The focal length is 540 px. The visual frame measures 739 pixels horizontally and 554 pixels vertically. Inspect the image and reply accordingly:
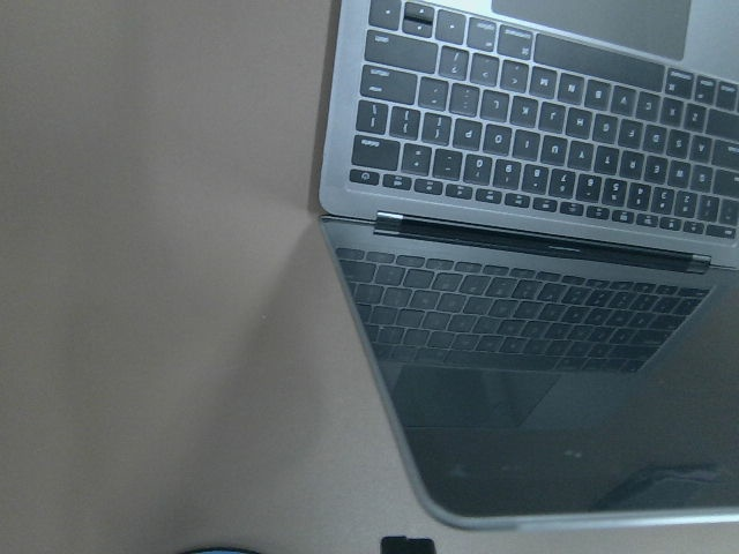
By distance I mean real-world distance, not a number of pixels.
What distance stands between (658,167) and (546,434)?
0.268 m

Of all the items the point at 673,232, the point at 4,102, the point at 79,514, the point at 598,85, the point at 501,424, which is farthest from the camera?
the point at 673,232

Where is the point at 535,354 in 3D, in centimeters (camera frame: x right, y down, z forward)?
(5.8, 2.6, 18.8)

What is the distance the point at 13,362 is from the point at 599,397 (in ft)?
0.896

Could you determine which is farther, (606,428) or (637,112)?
(637,112)

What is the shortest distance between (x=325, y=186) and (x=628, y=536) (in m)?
0.329

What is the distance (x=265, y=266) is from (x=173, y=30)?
0.129 meters

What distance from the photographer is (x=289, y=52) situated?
0.948ft

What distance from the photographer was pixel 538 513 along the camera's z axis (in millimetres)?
119

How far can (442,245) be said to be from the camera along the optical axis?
0.961ft

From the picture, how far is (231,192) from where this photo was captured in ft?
0.949

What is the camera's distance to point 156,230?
0.282m

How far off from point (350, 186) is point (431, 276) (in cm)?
8.5

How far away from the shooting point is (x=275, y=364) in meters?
0.306

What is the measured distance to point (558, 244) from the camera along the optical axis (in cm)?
33.6

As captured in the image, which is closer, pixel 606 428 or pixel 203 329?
pixel 606 428

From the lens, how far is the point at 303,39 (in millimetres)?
290

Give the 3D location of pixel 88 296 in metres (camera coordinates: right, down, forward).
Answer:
(-0.145, 0.008, 0.277)

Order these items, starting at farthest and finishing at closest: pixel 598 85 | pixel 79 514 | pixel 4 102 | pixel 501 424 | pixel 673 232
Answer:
1. pixel 673 232
2. pixel 598 85
3. pixel 79 514
4. pixel 4 102
5. pixel 501 424

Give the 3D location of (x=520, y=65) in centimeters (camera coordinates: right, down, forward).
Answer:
(8.8, -12.6, 31.4)

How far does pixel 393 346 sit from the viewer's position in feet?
0.576

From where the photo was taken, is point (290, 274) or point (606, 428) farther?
point (290, 274)

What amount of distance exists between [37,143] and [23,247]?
5.2 cm
